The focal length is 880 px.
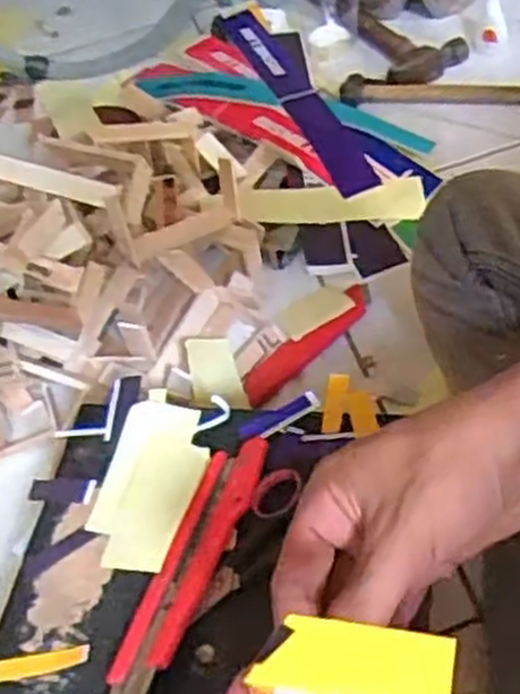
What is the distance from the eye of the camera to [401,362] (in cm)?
67.4

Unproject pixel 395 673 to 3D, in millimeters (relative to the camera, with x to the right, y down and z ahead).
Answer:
(36, 84, 226)

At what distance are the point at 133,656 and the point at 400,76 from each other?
0.639 metres

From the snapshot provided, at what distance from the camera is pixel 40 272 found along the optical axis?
0.660 metres

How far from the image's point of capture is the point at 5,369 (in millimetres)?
669

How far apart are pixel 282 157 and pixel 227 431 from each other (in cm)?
36.3

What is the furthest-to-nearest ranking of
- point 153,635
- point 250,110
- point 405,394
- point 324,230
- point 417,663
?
point 250,110, point 324,230, point 405,394, point 153,635, point 417,663

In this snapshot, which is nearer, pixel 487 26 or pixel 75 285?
pixel 75 285

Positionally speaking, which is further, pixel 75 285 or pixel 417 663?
pixel 75 285

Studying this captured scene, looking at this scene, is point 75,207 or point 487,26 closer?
point 75,207

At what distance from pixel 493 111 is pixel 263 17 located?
293 mm

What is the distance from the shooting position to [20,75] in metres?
0.962

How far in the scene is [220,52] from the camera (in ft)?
3.037

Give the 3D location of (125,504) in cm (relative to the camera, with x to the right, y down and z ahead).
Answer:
(-7.1, 8.4, 48.7)

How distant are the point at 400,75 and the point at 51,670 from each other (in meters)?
0.650

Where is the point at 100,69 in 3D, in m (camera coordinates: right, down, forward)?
(-0.170, -0.302, 0.973)

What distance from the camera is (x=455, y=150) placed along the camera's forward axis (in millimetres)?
812

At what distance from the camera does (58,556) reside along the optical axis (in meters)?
0.478

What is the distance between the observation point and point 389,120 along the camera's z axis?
838 millimetres

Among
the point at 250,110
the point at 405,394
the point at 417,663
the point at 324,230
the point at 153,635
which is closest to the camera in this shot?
the point at 417,663

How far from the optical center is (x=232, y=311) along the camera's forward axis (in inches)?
28.71

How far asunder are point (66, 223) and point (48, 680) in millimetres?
340

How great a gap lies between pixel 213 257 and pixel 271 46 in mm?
286
